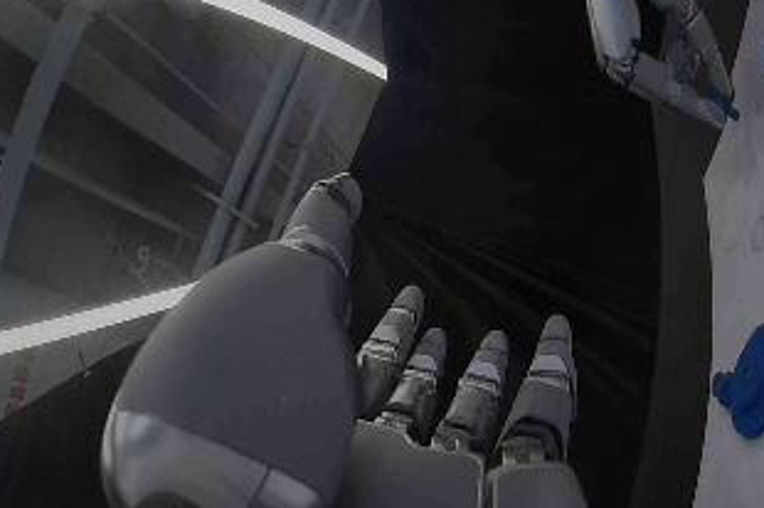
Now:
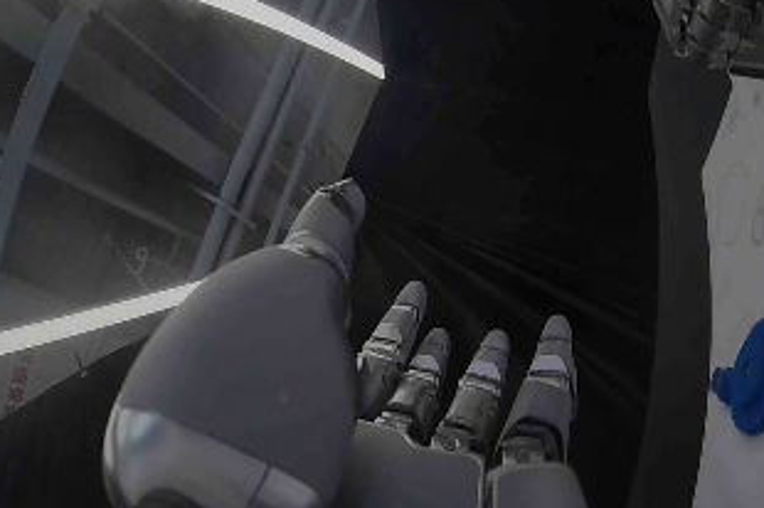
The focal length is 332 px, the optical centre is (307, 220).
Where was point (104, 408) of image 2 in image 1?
[103, 409]
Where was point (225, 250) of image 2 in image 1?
[227, 250]
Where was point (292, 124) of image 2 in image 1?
[294, 125]
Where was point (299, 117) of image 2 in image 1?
[301, 117]
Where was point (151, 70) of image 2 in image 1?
[154, 70]
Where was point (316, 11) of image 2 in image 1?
[318, 11]
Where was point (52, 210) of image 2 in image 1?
[55, 210]
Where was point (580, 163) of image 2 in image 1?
[581, 166]
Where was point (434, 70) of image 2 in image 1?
[437, 71]
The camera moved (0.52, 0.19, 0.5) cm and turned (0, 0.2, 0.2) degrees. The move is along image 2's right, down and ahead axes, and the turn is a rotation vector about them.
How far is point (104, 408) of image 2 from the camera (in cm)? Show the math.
Match in image 1: (103, 409)
Lens distortion: too large to triangulate
Depth: about 81.3 cm
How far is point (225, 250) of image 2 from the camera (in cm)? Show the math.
Match in image 1: (227, 250)
Lens distortion: small
Without the rotation = (227, 250) rotated by (0, -0.2, -0.2) degrees = (226, 250)
Disparity in x = 226 - 225 = 1 px, too small to triangulate
Depth: about 271.4 cm
